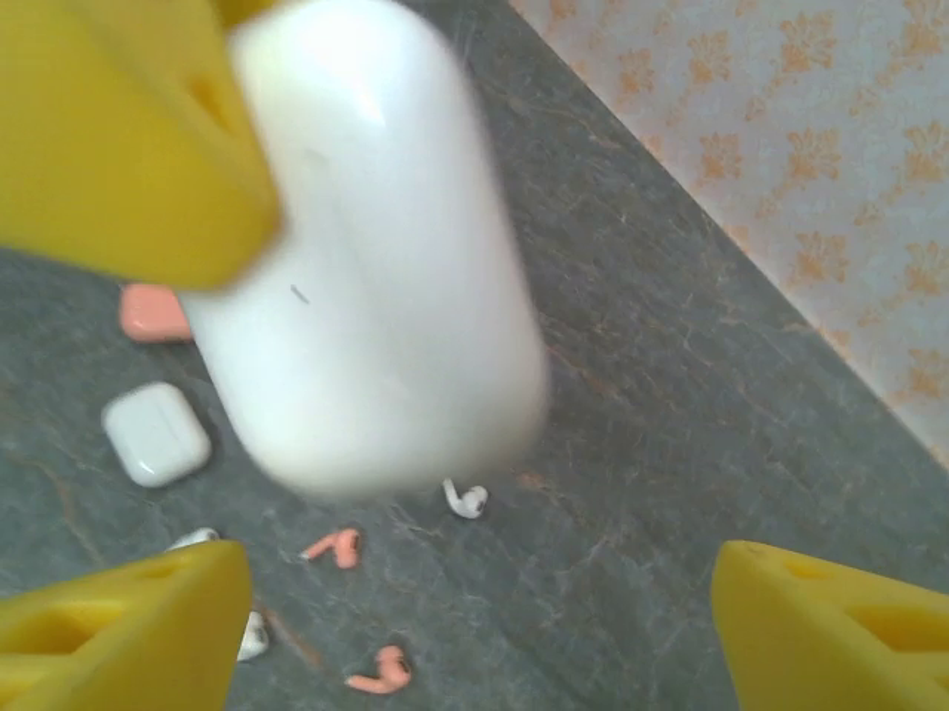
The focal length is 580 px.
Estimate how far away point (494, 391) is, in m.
0.066
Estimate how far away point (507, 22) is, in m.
0.703
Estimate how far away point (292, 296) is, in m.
0.065
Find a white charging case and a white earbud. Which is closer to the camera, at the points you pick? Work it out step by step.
White charging case: pixel (374, 354), depth ~ 6.5 cm
White earbud: pixel (469, 507), depth ~ 36.0 cm
Depths: 6.5 < 36.0
Closer: white charging case
